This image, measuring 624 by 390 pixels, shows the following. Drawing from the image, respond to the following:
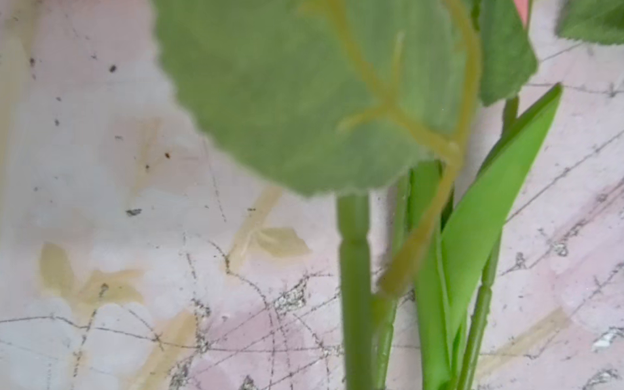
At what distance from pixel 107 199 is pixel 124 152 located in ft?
0.06

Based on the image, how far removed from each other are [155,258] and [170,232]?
0.036 ft

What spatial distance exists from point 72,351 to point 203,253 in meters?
0.06

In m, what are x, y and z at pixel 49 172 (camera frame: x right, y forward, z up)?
(-0.093, 0.169, 0.008)

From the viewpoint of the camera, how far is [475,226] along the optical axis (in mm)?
149

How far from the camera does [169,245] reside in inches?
6.82

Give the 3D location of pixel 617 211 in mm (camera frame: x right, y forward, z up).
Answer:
(128, 173, -6)

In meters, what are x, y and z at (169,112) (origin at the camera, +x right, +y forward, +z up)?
(-0.051, 0.167, 0.029)

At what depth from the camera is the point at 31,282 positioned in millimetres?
175

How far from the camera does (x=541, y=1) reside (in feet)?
0.53

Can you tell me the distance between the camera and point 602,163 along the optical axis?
6.71 inches

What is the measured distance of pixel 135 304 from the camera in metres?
0.18

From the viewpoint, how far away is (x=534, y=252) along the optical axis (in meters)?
0.17

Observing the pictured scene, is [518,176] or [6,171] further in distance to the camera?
[6,171]

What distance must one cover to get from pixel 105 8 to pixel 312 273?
0.12 metres

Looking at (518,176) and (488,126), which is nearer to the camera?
(518,176)

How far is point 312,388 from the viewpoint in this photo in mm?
181

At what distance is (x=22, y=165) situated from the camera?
0.554ft

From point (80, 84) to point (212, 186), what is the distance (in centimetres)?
5.7

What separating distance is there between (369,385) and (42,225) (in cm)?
14.3
